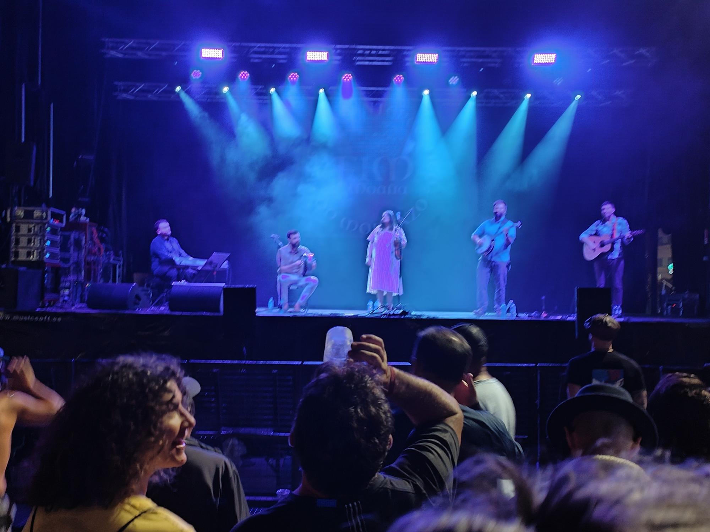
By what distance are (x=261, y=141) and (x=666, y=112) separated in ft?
27.2

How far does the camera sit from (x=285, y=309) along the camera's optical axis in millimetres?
9406

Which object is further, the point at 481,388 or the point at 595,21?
the point at 595,21

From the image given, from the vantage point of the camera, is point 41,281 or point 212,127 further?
point 212,127

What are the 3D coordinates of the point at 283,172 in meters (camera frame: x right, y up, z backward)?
(-1.61, 2.11, -11.87)

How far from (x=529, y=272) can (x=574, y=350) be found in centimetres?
560

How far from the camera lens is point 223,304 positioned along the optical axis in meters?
6.13

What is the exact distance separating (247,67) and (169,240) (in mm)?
3860

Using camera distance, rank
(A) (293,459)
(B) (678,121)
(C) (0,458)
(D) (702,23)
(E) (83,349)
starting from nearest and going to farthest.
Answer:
(C) (0,458) → (A) (293,459) → (E) (83,349) → (D) (702,23) → (B) (678,121)

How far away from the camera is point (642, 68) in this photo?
10125 mm

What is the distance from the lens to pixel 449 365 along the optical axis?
2244 millimetres

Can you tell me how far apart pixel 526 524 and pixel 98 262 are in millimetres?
10196

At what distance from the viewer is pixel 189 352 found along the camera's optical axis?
6.26 metres

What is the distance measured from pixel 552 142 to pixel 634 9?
3.30m

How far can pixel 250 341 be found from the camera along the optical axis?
20.4 feet

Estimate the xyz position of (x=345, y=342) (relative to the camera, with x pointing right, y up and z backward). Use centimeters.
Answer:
(-4, -36, -248)

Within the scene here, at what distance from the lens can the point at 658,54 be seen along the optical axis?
9602 millimetres

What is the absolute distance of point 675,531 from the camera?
409 mm

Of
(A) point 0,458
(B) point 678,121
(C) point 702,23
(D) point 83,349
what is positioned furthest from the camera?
(B) point 678,121

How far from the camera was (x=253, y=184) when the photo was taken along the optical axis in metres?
11.9

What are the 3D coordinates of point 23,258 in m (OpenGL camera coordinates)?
(-4.34, 0.10, -6.90)

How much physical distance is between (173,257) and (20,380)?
7.32 m

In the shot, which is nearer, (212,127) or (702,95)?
(702,95)
